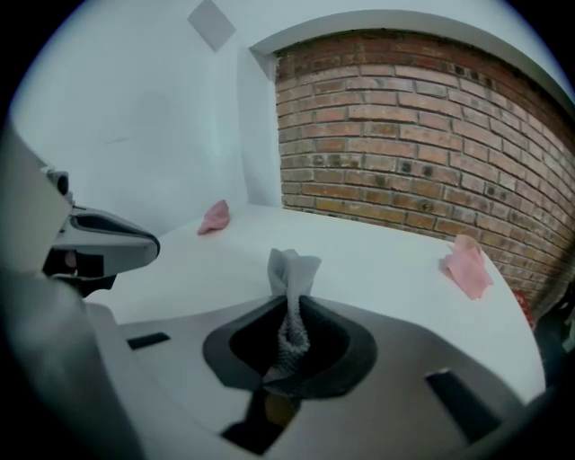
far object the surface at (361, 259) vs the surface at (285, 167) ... surface at (285, 167)
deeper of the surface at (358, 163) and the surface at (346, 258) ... surface at (358, 163)
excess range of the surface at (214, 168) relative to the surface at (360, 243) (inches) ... 10
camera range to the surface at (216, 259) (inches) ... 8
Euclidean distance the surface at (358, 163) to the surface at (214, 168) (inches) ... 22
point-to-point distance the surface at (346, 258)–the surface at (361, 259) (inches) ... 1
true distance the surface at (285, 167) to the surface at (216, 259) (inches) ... 20
